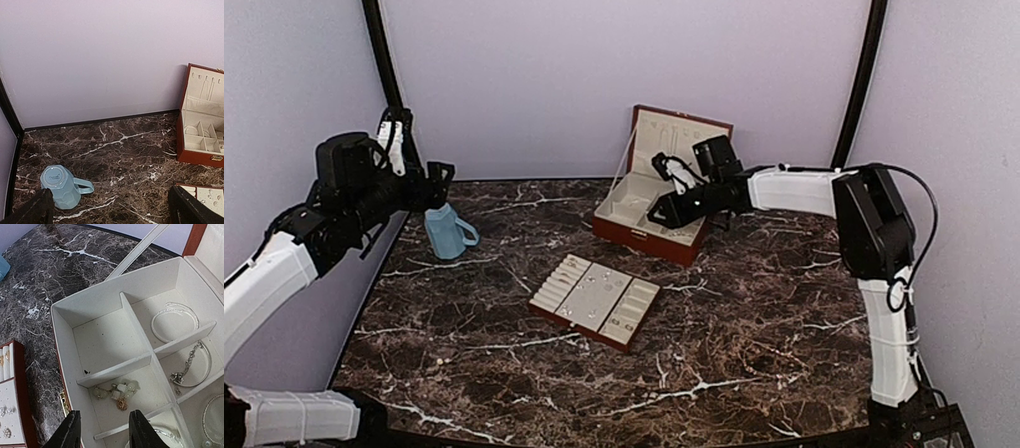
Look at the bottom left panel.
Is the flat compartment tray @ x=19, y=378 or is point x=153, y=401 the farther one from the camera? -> flat compartment tray @ x=19, y=378
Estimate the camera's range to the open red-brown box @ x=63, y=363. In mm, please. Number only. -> 138
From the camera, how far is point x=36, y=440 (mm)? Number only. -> 162
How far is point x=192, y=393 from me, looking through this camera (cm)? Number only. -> 12.6
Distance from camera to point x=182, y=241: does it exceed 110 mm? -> Yes
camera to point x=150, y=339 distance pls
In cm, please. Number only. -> 19.2
